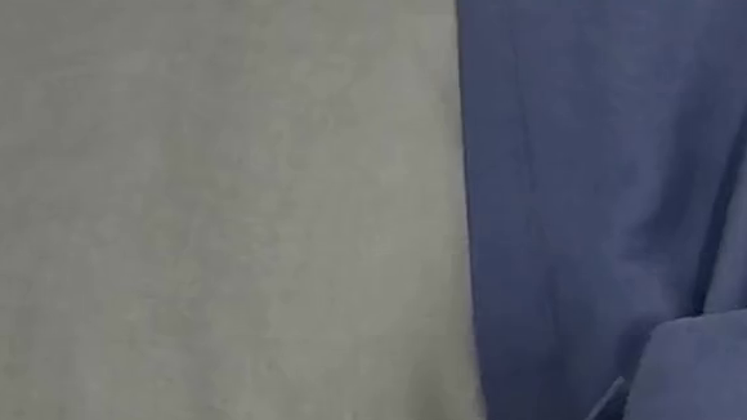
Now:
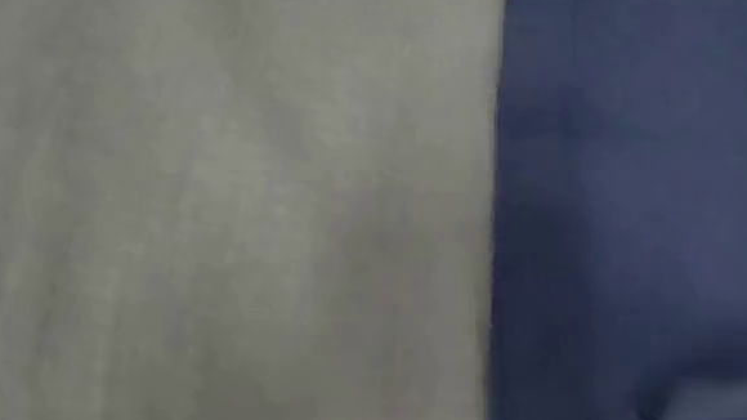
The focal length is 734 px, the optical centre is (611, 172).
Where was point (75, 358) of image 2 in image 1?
[245, 19]
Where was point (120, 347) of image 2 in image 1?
[271, 11]
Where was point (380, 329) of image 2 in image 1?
out of view
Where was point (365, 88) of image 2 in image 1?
out of view
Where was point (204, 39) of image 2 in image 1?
out of view
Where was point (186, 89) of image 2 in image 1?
out of view
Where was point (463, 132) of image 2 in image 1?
out of view
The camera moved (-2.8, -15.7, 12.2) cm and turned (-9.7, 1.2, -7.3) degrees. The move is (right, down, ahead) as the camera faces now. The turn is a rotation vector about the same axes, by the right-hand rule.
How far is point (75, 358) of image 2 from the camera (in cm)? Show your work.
Same point in image 1: (245, 19)
Lens distortion: too large to triangulate
Depth ≈ 11.9 cm
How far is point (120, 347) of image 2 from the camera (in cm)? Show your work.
Same point in image 1: (271, 11)
Lens distortion: too large to triangulate
Depth ≈ 12.3 cm
